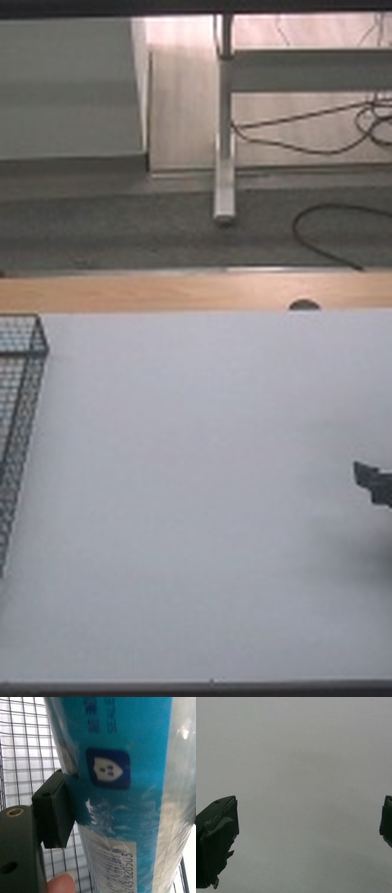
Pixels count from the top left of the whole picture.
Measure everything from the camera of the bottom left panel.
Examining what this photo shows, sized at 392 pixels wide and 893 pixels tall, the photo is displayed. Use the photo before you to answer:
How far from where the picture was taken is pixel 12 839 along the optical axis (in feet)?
0.213

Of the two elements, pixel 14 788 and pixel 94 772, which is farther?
pixel 14 788

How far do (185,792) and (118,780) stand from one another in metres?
0.028

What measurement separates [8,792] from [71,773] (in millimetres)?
139

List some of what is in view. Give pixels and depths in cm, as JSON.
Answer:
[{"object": "roll", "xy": [132, 790], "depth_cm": 6.4}]

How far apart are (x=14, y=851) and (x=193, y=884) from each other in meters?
0.286

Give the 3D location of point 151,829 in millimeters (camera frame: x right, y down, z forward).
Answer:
(23, 15, 74)

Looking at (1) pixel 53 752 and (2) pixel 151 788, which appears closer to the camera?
(2) pixel 151 788

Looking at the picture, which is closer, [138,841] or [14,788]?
[138,841]

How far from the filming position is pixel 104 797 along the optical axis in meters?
0.069

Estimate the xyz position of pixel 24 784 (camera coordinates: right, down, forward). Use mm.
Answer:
(-75, -10, 193)

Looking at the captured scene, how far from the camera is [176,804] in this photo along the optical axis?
6.9 cm

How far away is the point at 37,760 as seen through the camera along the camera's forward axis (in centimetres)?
20.3

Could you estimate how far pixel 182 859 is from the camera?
25.2 cm

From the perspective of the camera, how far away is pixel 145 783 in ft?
0.201

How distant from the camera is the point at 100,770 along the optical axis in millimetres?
63

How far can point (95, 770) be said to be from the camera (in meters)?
0.064
